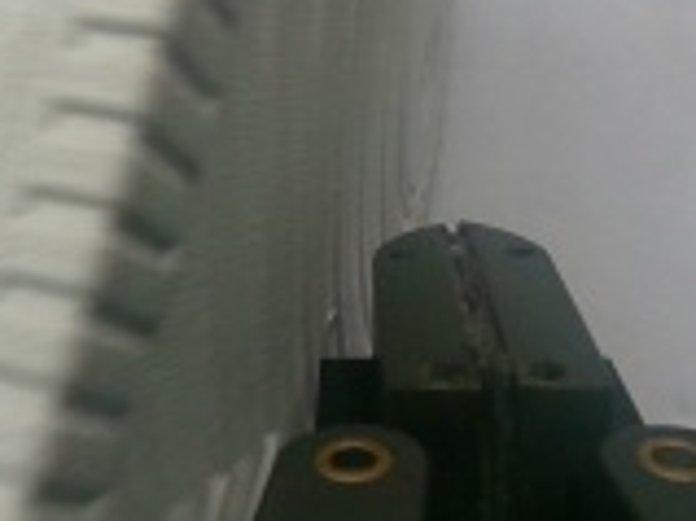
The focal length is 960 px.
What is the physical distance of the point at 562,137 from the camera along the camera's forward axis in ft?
0.55

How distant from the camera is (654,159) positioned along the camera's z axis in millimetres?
163

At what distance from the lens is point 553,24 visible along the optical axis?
0.588 feet

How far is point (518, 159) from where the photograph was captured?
166mm

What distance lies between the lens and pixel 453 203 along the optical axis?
164 millimetres

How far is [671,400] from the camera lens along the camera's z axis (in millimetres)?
143

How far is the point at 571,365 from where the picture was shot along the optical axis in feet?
0.26

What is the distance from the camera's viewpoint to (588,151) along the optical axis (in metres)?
0.17

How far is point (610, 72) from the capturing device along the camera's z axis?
0.17 m
